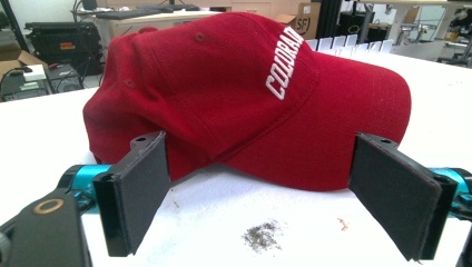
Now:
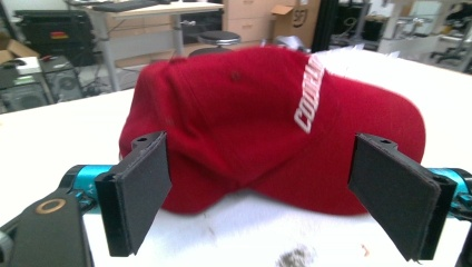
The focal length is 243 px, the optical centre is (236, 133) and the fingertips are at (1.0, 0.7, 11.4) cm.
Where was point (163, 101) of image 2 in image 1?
[124, 64]
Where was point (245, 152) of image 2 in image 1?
[213, 120]
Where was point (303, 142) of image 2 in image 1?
[276, 111]
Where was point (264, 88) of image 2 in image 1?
[231, 50]
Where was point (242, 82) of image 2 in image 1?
[206, 44]
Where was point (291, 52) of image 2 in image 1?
[264, 19]
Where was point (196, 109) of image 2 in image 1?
[157, 71]
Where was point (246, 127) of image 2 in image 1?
[213, 92]
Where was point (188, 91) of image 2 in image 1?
[150, 53]
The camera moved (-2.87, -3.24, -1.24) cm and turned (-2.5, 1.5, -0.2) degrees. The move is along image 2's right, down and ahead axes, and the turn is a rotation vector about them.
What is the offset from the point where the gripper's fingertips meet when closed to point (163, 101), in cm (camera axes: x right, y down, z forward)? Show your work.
Match in image 1: (124, 64)
Lens distortion: small
Without the rotation = (124, 64) rotated by (2.5, -1.5, 0.2) degrees = (115, 51)
Parallax in y = 51 - 101 = -50 px
Pixels from centre = 51 - 133 = -82 px
Depth = (focal length · move down - pixels from centre · move ahead) / parallax = (243 · (-3.24) - (-82) · (-1.24)) / (-50) = (-787.32 - 101.68) / (-50) = -889 / (-50) = 17.8 cm
Right of the camera = (x - centre x) · depth / focal length = (163 - 236) · 17.8 / 243 = -5.3 cm
Down from the camera = (y - centre y) · depth / focal length = (101 - 133) · 17.8 / 243 = -2.3 cm
From the fingertips = (right, down, depth) - fingertips = (-5.3, -2.3, 17.8) - (1.0, 0.7, 11.4) = (-6.3, -3.0, 6.4) cm
Between the fingers? no
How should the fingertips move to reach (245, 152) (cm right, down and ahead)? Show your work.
Match in image 1: (213, 120)
Lens distortion: small
Without the rotation = (213, 120) rotated by (2.5, -1.5, 0.2) degrees = (207, 109)
Parallax in y = 109 - 152 = -43 px
Pixels from centre = 109 - 133 = -24 px
Depth = (focal length · move down - pixels from centre · move ahead) / parallax = (243 · (-3.24) - (-24) · (-1.24)) / (-43) = (-787.32 - 29.76) / (-43) = -817.08 / (-43) = 19.0 cm
Right of the camera = (x - centre x) · depth / focal length = (245 - 236) · 19.0 / 243 = 0.7 cm
Down from the camera = (y - centre y) · depth / focal length = (152 - 133) · 19.0 / 243 = 1.5 cm
From the fingertips = (right, down, depth) - fingertips = (0.7, 1.5, 19.0) - (1.0, 0.7, 11.4) = (-0.3, 0.8, 7.6) cm
Between the fingers? no
